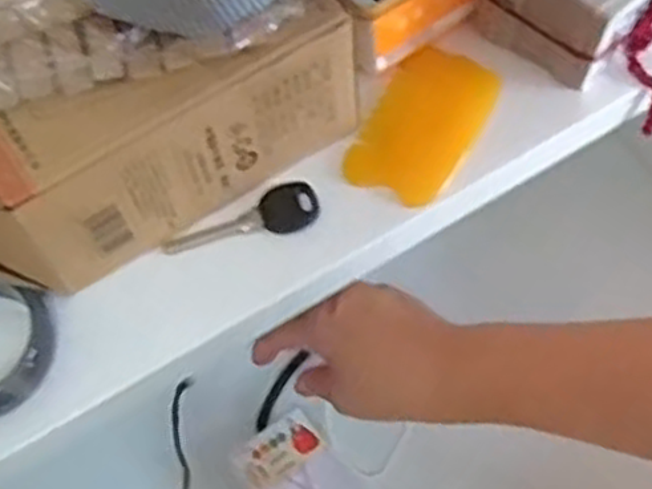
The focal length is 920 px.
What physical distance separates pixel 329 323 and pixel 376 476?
120 mm

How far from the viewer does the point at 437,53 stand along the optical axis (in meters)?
0.492

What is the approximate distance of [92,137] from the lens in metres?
0.386

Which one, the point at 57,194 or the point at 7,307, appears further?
the point at 7,307

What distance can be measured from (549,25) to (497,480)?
0.261 metres

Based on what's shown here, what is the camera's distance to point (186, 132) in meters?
0.399

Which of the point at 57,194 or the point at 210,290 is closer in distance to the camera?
the point at 57,194

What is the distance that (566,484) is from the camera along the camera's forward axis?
21.03 inches

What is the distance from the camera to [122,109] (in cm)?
39.1

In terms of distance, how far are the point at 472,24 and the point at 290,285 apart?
17.5 cm

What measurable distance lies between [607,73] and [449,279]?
0.552ft

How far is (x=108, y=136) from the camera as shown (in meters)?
0.386

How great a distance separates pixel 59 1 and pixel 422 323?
226 mm

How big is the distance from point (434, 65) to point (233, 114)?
13.5cm

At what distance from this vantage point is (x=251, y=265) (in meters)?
0.445

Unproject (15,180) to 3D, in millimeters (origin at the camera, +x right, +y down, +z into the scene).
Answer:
(-121, -24, 374)

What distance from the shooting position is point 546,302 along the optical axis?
1.901 ft

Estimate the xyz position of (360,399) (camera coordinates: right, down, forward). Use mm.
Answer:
(18, 82, 480)

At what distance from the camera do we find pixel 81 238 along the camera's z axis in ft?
1.324

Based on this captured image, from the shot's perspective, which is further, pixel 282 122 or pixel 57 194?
pixel 282 122

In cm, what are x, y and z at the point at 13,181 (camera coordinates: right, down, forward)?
(-12.2, -2.4, 37.3)
